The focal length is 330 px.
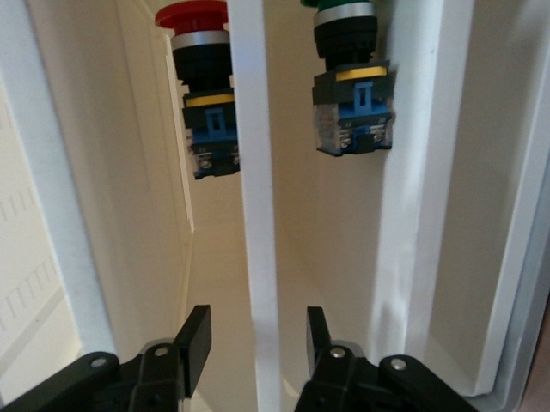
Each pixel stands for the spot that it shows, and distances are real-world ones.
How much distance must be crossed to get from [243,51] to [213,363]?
8.28 inches

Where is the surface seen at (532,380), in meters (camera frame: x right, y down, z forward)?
(0.148, 0.100, 0.193)

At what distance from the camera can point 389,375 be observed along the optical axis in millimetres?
102

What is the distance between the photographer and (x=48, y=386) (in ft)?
0.322

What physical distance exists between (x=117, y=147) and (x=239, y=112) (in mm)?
67

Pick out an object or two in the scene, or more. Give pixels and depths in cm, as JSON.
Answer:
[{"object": "green-capped button", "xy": [345, 17], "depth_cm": 14.3}, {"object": "white drawer lip", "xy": [258, 214], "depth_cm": 13.1}, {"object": "red-capped button", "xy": [194, 15], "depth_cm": 14.3}]

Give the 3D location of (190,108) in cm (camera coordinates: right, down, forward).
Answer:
(-4.0, -4.6, 15.1)

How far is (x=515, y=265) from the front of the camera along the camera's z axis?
173 millimetres

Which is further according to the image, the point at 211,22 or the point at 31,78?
the point at 211,22

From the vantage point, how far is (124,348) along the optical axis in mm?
134

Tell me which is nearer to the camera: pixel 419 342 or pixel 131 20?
pixel 419 342

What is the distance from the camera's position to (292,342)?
256 millimetres

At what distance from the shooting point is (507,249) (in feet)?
0.562

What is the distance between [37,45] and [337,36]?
0.370 feet

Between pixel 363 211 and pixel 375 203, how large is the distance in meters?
0.019

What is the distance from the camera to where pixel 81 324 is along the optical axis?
11.9 centimetres

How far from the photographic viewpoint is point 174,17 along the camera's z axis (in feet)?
0.467

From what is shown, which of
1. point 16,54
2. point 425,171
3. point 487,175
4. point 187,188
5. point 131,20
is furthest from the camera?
point 187,188
